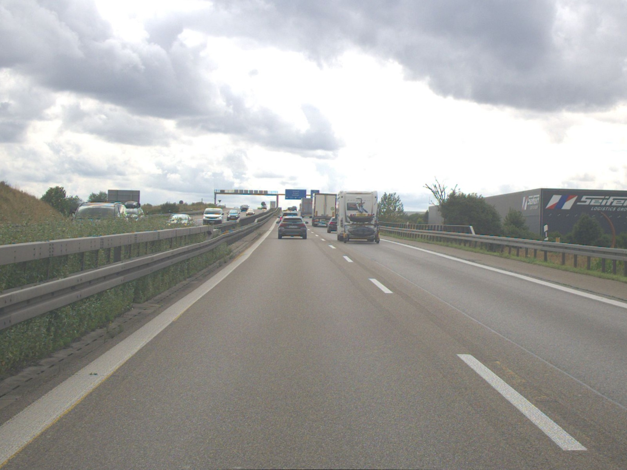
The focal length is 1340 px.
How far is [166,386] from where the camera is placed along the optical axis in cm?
1198

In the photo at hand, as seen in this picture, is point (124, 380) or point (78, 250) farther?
point (78, 250)

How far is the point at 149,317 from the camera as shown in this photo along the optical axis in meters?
20.0

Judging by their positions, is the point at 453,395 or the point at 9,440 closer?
the point at 9,440

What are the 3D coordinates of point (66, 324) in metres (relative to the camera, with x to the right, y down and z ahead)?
(-2.75, 0.99, 14.97)

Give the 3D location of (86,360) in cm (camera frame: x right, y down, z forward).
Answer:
(-241, 132, 1422)

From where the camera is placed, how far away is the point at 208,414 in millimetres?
10251

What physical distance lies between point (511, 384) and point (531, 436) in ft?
9.36

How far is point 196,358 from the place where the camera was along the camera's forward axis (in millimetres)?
14297

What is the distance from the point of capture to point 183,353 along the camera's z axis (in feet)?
48.8

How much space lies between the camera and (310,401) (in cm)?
1112

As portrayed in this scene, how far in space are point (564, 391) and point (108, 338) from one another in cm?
680

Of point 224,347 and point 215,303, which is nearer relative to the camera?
point 224,347

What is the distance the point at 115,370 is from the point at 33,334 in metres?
0.88

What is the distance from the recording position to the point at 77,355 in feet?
48.3

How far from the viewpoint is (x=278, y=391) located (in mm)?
11652

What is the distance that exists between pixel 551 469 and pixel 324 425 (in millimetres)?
2155

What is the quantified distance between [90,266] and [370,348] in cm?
482

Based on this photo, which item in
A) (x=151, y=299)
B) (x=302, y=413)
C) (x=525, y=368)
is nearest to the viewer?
(x=302, y=413)

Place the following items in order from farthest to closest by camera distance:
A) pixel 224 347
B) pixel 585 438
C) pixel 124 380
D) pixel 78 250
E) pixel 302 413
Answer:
1. pixel 78 250
2. pixel 224 347
3. pixel 124 380
4. pixel 302 413
5. pixel 585 438

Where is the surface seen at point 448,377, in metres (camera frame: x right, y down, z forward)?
(1.28, 1.35, 12.77)

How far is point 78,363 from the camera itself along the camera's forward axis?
1398cm

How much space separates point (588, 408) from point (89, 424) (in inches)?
154
